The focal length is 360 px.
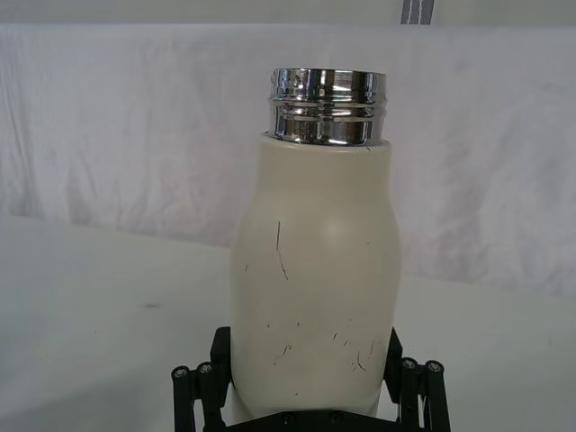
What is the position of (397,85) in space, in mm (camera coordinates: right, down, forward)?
(136, -174, 453)

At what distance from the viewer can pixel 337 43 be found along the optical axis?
17.91 inches

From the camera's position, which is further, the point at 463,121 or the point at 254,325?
the point at 463,121

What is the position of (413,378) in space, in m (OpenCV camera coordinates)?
(0.049, 0.064, 0.143)

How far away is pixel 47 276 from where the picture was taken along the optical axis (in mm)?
418

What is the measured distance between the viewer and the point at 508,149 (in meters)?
0.447

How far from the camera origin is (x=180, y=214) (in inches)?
23.34

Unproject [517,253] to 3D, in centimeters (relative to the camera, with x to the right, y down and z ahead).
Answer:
(31.0, 4.4, 48.3)

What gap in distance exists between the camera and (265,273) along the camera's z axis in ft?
0.382

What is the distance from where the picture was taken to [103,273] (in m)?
0.432

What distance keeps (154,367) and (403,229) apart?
366 millimetres

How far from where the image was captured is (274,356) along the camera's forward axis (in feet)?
0.415

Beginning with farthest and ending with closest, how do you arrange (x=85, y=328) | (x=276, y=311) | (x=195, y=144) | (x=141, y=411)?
(x=195, y=144), (x=85, y=328), (x=141, y=411), (x=276, y=311)

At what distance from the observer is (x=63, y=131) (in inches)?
23.54

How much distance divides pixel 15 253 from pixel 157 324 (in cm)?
28.1

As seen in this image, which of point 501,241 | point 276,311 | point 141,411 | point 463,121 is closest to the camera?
point 276,311

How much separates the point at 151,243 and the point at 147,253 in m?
0.036

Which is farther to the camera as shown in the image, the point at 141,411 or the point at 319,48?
the point at 319,48

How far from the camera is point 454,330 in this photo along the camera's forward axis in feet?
1.164

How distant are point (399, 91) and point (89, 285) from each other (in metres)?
0.445

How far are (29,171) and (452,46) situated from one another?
2.353ft

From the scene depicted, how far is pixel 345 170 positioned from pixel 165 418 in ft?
0.759

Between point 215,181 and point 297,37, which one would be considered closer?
point 297,37
